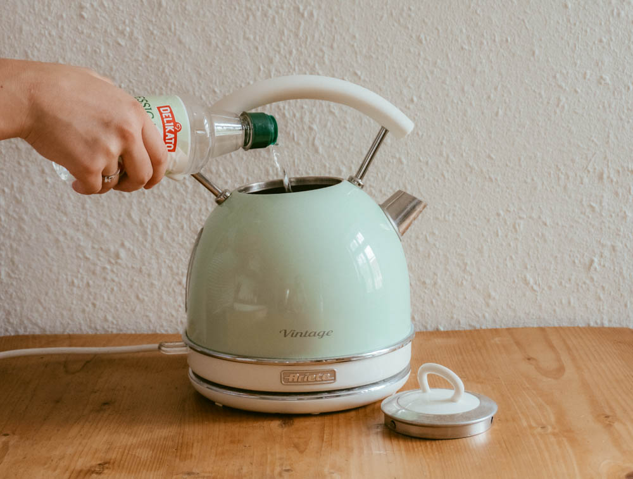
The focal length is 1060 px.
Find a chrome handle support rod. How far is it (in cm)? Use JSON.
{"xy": [368, 158], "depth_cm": 89.9}
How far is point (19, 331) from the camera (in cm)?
108.3
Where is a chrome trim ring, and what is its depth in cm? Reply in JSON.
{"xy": [296, 362], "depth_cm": 80.1}
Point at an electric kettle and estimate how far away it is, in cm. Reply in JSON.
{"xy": [302, 278], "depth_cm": 79.6}
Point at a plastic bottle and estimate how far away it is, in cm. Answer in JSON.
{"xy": [199, 133], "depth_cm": 84.8}
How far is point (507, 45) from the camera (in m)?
1.024
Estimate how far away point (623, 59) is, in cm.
103.3
